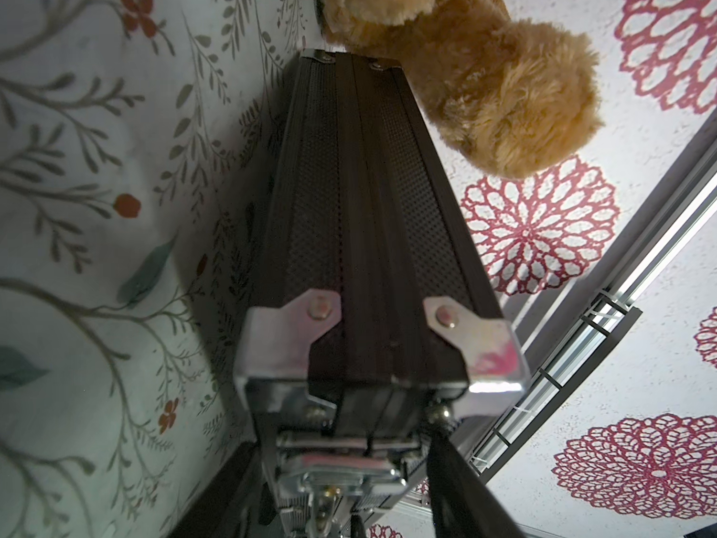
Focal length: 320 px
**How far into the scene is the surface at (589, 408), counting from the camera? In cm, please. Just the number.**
60.9

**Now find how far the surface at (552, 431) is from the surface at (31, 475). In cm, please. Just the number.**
80.4

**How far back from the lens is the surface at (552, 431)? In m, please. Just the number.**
0.663

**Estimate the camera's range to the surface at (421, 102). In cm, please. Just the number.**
18.5

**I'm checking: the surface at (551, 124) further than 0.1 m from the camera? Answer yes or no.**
Yes

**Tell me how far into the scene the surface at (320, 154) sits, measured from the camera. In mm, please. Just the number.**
116

